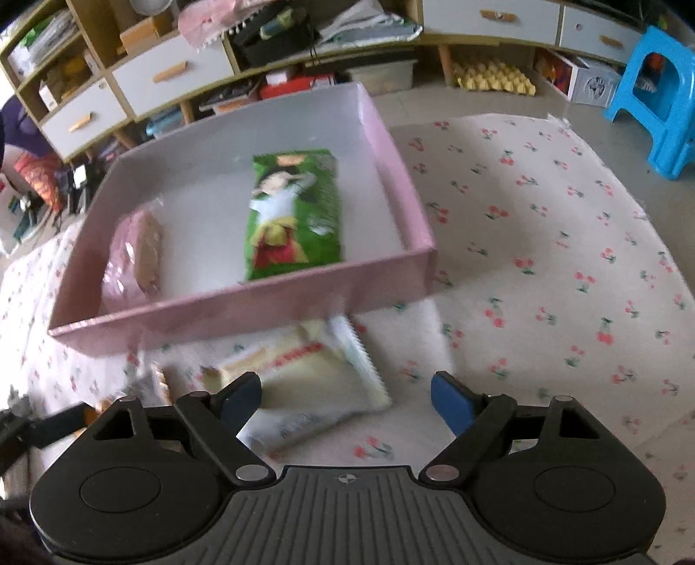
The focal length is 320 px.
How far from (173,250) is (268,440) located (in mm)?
163

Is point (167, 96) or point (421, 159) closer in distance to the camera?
point (421, 159)

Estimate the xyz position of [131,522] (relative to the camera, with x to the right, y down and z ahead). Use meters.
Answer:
(-0.036, 0.037, 0.035)

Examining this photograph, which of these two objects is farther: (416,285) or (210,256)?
(210,256)

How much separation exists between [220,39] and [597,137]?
45.63 inches

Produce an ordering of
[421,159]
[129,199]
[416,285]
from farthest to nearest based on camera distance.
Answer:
[129,199]
[421,159]
[416,285]

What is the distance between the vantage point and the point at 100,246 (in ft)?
0.713

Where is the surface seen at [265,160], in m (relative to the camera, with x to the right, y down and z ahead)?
(-0.057, -0.096, 0.205)

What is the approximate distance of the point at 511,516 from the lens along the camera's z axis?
4.1 cm

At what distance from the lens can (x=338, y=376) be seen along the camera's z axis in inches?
6.23

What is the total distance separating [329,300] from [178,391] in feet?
0.356

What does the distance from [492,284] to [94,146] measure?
4.394 ft

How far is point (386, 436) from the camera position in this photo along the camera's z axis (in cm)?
14.8

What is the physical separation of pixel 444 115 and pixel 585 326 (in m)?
0.850

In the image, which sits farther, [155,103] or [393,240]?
[155,103]

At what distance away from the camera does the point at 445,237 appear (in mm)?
198

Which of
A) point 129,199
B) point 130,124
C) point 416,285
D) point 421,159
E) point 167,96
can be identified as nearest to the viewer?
point 416,285

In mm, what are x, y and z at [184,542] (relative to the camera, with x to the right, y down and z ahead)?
(-25, 37, 35)

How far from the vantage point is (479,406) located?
0.305 feet

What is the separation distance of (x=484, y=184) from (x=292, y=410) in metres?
0.201

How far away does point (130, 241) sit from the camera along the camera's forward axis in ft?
0.654

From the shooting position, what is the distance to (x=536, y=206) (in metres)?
0.199

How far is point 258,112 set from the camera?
0.813ft
